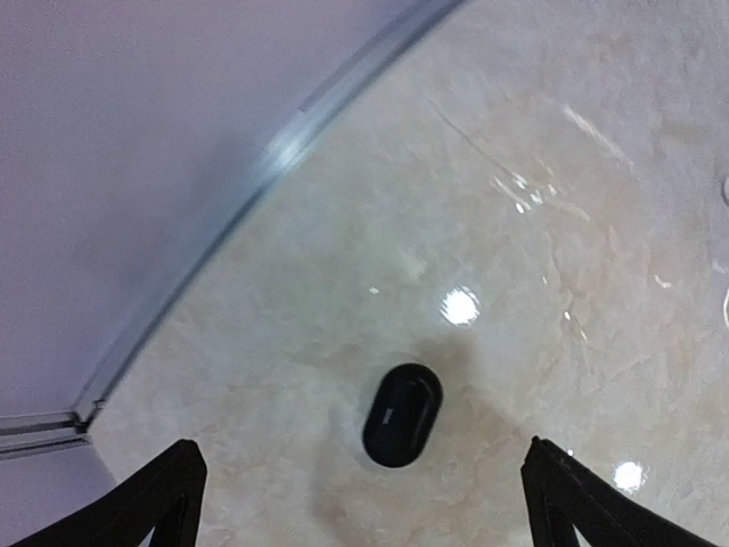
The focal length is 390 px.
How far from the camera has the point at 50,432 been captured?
11.33 inches

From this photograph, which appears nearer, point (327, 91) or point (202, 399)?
point (202, 399)

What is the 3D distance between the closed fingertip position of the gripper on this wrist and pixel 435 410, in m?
0.138

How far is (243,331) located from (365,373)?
9.5 cm

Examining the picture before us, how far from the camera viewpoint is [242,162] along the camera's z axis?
0.298 metres

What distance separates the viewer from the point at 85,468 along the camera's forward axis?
304 mm

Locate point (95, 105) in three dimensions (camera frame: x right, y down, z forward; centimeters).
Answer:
(-14.8, -9.1, 16.8)

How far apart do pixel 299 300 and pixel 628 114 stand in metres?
0.286

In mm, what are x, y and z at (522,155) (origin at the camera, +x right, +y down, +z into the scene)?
(112, -79, 247)

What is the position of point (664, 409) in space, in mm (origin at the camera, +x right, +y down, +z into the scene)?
(205, 95, 194)

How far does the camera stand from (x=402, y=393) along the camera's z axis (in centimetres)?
21.7

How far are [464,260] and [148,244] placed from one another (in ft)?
0.781

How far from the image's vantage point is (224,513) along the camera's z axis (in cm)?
25.2

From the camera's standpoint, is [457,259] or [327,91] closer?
[457,259]

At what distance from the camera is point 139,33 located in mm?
159

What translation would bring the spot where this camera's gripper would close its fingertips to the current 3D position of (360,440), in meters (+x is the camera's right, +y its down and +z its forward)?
(-0.001, 0.062, 0.147)

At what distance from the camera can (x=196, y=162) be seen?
260 millimetres

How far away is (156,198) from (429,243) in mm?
198

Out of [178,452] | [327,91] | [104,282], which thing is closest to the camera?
[178,452]

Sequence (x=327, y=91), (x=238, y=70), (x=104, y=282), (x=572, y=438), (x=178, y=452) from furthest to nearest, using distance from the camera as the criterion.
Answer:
(x=327, y=91)
(x=104, y=282)
(x=238, y=70)
(x=572, y=438)
(x=178, y=452)

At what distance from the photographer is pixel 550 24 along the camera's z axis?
0.847 ft

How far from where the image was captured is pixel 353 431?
24.2 cm

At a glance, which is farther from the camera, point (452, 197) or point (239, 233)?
point (239, 233)

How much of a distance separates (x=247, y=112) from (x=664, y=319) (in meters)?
0.331

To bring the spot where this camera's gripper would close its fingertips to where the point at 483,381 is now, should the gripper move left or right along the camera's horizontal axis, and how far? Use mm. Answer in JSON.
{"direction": "right", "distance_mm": 77}

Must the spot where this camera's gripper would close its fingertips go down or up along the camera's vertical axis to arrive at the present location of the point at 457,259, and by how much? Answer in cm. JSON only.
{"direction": "up", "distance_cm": 5.8}

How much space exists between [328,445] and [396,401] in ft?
0.218
